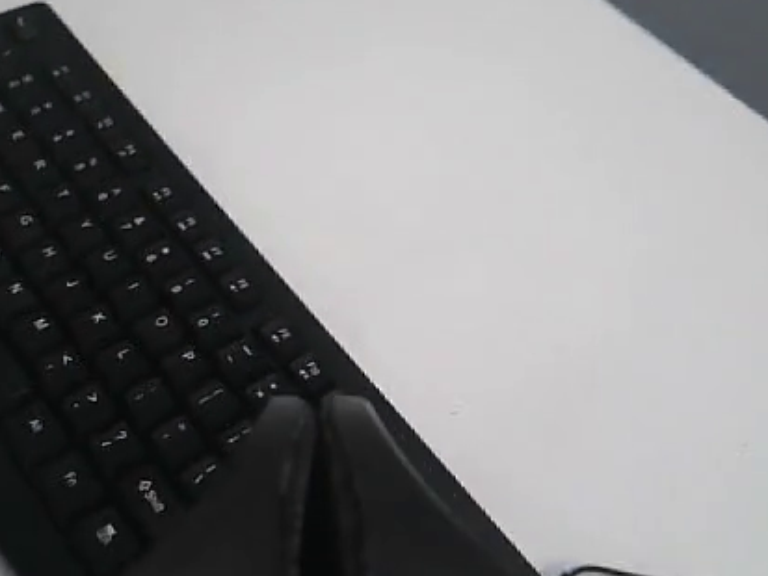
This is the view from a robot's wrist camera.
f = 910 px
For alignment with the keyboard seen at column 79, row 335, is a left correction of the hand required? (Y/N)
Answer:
Y
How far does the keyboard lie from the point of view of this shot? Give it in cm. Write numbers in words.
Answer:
thirty-five centimetres
